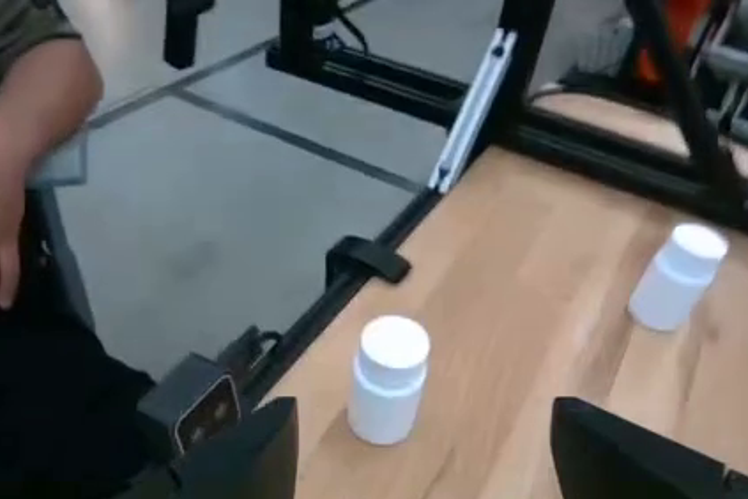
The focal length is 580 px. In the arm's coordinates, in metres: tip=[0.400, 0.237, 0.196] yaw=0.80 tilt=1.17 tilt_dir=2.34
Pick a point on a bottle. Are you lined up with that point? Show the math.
Bottle: pixel (389, 363)
Where the gripper would land if lowered straight down: below the picture
Error right in the picture: about 0.009 m
Error up in the picture: about 0.124 m
Picture right, in the arm's axes = (cos(yaw), sin(yaw)) = (cos(0.80), sin(0.80)) = (0.697, 0.717)
Picture up, in the arm's axes = (-sin(yaw), cos(yaw)) = (-0.717, 0.697)
Move = error right * picture right + error up * picture up = 0.009 * (0.697, 0.717) + 0.124 * (-0.717, 0.697) = (-0.083, 0.093) m
Goal = tip + move = (0.400, 0.237) + (-0.083, 0.093) = (0.317, 0.330) m
Length of the move = sqrt((-0.083)^2 + 0.093^2) = 0.125 m
Lined up (within 0.02 m)? 0.125 >= 0.02, so no
